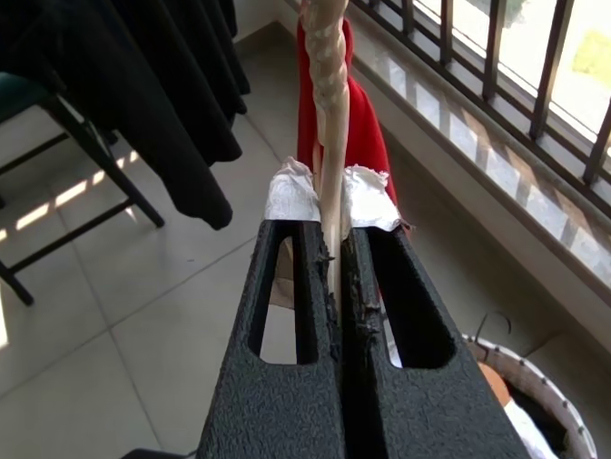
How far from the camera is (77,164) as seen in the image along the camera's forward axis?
1.850 meters

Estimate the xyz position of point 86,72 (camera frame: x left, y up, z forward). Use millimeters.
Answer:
(229, 164, 593)

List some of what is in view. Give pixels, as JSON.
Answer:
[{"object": "small round woven-rimmed laundry basket", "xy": [563, 414]}]

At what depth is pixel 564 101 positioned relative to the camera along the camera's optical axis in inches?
40.28

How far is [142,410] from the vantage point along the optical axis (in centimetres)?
137.7

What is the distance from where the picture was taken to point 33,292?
1.629 metres

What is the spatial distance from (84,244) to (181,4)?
1.082m

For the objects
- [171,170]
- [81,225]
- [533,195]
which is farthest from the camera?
[81,225]

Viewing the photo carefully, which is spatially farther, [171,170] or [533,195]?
[533,195]

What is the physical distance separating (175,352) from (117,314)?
8.39 inches

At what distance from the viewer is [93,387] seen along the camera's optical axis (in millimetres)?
1437

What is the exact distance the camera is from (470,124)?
1222mm

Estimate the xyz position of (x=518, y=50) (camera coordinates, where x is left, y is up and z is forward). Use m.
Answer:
(-0.386, 0.326, 1.066)

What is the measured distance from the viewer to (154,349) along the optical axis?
1446 mm

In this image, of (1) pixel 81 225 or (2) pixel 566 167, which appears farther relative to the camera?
(1) pixel 81 225

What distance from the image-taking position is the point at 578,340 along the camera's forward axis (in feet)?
3.978

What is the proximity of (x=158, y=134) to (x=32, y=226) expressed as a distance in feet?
4.075

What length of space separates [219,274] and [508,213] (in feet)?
2.382
